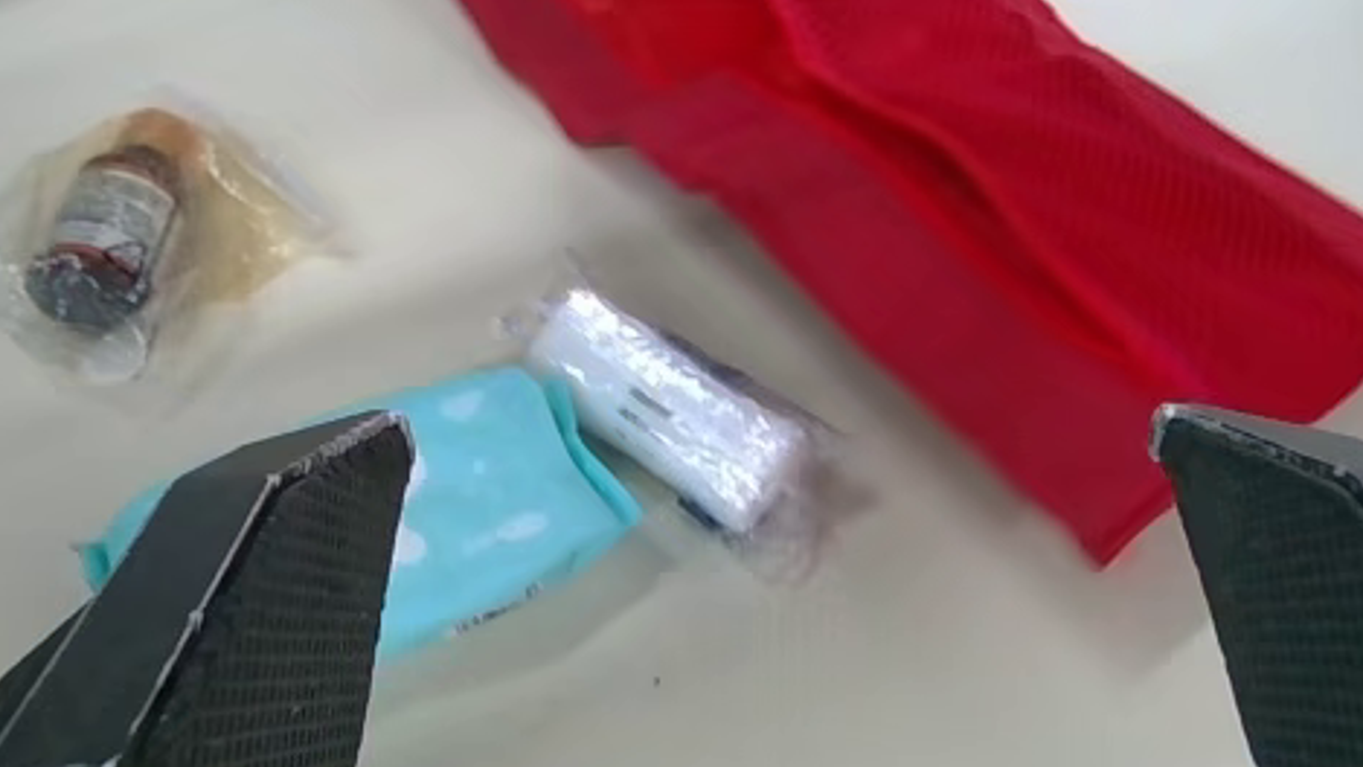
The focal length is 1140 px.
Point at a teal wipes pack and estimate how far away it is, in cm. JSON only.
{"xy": [507, 509], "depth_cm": 23.1}
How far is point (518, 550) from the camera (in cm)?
23.0
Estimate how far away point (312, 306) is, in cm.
28.7
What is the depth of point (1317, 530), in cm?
7.8
